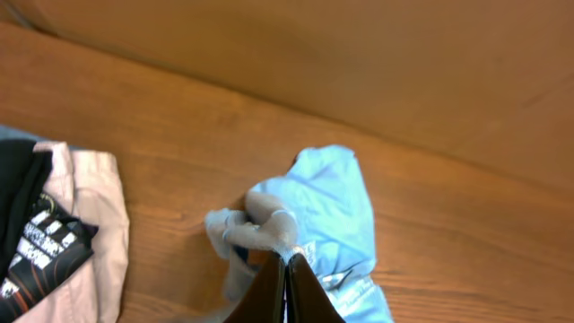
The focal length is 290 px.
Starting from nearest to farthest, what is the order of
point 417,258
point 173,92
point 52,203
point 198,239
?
point 52,203, point 198,239, point 417,258, point 173,92

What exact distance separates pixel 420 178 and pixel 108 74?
62.6 cm

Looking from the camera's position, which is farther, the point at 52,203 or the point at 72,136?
the point at 72,136

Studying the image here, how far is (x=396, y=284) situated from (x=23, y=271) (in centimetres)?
50.1

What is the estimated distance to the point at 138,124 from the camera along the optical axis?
19.98 inches

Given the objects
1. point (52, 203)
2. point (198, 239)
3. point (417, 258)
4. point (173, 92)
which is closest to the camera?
point (52, 203)

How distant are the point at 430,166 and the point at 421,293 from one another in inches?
9.72

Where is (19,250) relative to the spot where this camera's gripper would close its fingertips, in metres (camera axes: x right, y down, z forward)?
(-0.287, 0.061, 0.215)

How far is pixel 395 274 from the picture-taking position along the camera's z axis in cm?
48.9

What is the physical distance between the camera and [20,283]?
0.300m

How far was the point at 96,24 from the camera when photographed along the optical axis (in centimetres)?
50.7

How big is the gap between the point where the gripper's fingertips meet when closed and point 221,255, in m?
0.382

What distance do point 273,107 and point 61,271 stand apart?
410mm

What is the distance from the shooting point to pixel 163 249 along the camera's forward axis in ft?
1.431

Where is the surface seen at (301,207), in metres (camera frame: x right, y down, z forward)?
(0.023, 0.073, 0.475)

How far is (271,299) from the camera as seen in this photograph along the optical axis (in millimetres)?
63

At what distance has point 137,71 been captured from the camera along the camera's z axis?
550mm

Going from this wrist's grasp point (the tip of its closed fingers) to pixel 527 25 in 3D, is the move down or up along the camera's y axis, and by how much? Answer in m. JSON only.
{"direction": "up", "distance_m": 0.192}

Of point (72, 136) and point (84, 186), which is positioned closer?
point (84, 186)

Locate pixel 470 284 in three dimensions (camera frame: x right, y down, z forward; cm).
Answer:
(32.1, 21.5, 50.6)

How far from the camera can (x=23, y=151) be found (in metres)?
0.338

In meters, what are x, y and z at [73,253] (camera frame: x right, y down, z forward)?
(-0.244, 0.104, 0.328)

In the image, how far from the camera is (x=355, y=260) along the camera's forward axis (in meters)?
0.464

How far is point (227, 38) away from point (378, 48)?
23.2 centimetres

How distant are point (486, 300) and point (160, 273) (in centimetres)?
54.3

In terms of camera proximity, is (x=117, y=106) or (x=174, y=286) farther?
(x=117, y=106)

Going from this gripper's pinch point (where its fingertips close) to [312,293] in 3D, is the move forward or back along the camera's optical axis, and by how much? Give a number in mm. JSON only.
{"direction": "back", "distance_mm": 30}
